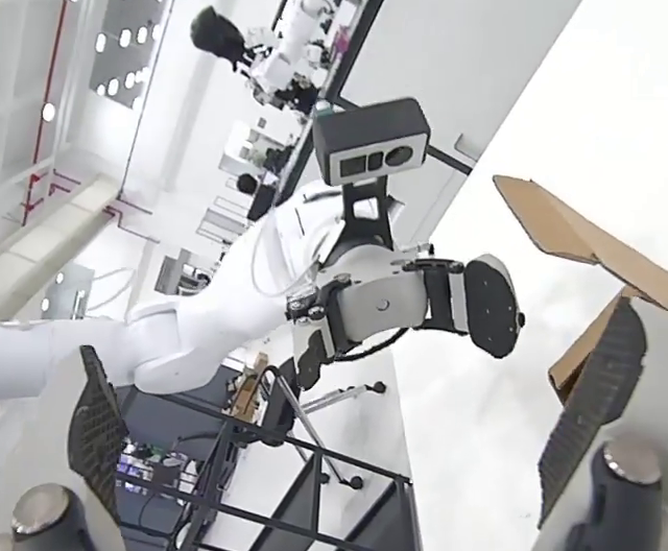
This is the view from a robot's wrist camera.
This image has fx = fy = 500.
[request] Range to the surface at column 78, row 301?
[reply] approx. 6.14 meters
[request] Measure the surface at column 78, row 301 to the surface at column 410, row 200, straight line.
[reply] approx. 6.06 meters
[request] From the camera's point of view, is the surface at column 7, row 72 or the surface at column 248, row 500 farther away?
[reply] the surface at column 7, row 72
